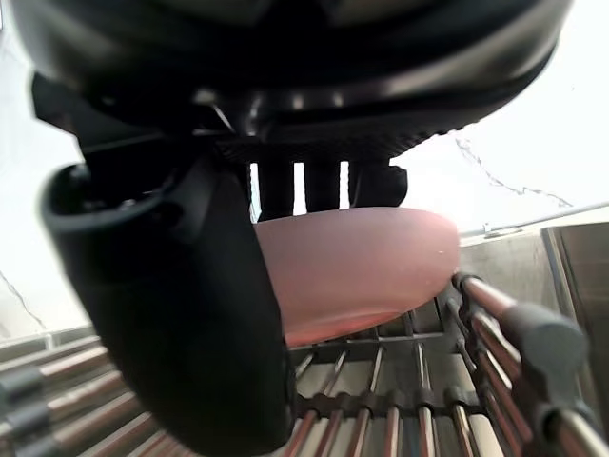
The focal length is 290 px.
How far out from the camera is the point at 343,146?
7.9 centimetres

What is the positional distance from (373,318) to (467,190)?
33.4 centimetres

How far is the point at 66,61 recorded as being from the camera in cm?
4.3

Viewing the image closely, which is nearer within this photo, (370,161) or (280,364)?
(280,364)

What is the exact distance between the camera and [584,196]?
321 millimetres

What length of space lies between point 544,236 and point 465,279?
142mm

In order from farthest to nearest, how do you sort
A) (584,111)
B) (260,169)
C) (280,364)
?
(584,111)
(260,169)
(280,364)

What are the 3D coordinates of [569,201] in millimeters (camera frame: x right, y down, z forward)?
(296, -36, 325)

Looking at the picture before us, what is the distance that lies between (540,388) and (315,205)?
0.323ft

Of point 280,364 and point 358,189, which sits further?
point 358,189

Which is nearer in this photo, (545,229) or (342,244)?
(342,244)

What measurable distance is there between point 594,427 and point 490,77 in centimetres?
6.7

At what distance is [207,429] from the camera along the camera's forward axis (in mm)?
66

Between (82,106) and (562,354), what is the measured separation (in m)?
0.10

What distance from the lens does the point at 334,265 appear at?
0.09 m

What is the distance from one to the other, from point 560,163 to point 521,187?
0.151 ft

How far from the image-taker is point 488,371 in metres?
0.09

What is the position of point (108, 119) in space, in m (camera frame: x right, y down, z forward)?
(-0.035, -0.020, 0.050)

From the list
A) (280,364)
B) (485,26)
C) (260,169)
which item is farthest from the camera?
(260,169)

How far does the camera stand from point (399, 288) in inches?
3.66

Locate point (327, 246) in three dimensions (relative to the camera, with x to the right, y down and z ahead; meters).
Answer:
(0.005, 0.004, 0.087)

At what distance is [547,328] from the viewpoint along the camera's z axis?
0.06m

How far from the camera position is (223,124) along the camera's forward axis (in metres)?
0.06
